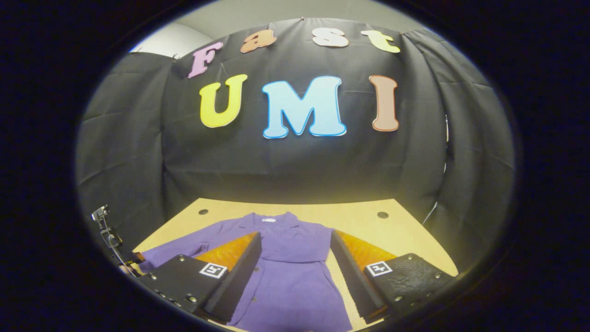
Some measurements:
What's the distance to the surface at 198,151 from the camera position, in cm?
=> 67.0
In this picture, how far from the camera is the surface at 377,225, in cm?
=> 45.0
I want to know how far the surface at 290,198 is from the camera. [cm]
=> 67.7
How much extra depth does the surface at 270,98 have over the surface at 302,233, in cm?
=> 12.4
